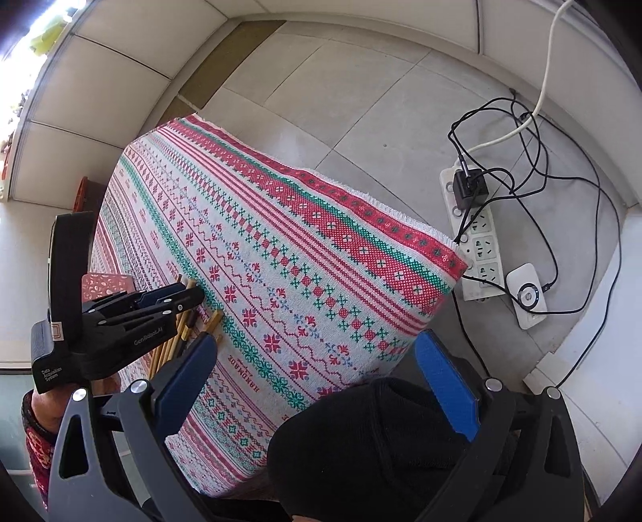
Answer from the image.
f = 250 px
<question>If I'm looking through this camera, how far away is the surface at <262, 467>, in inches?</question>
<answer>7.4 in</answer>
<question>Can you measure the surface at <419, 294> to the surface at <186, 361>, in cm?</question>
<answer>12.9 cm</answer>
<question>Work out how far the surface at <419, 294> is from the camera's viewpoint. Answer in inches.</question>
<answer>5.5 in</answer>
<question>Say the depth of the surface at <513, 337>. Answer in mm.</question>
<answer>295 mm</answer>
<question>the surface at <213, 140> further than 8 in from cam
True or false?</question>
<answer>true</answer>
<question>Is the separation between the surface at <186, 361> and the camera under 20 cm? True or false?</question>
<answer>true</answer>
